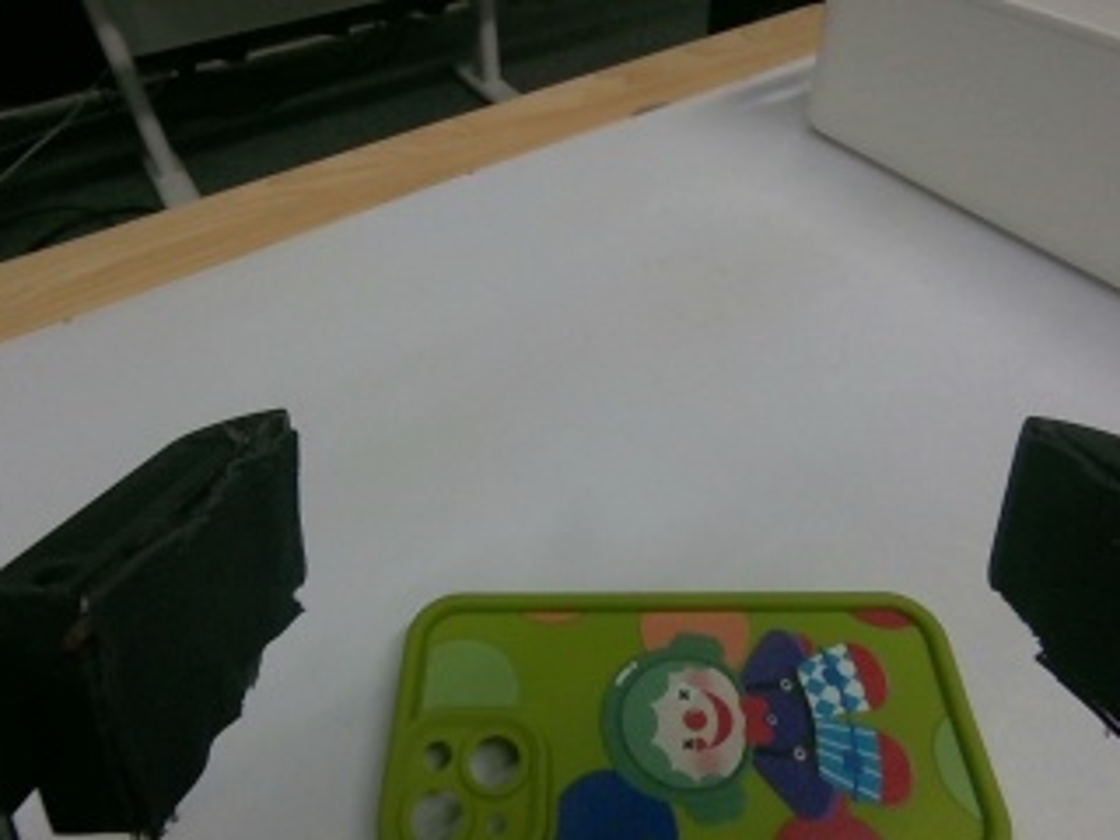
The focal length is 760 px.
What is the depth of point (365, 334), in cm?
31.2
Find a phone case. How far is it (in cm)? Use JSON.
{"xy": [617, 715], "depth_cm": 19.7}
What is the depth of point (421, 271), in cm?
34.1
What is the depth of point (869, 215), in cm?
37.1
